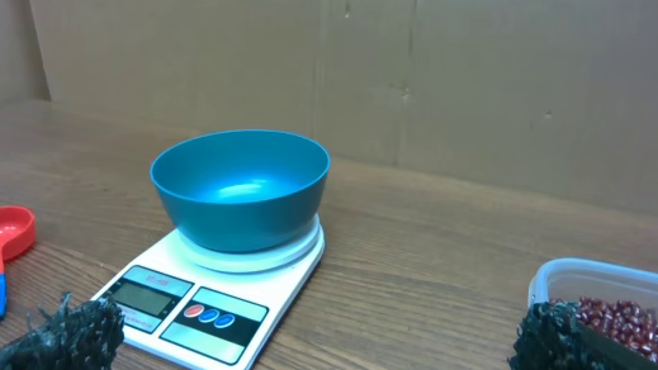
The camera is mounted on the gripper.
1. Camera view: the white scale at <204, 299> left or right of the gripper? Answer in JSON.
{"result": "left"}
2. For alignment with the bowl at <238, 179>, what lateral step should the arm take? Give it in centimetres. Answer in JSON. Use signs: + is left.
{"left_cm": 10.0}
3. How far does the camera sit from the white scale? Give it in centimetres. Answer in JSON.
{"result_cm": 34.1}
4. Compute the distance along the gripper's forward axis from the finger tips to the bowl at <238, 179>. Give it in centimetres. Answer in JSON.
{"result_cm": 35.5}
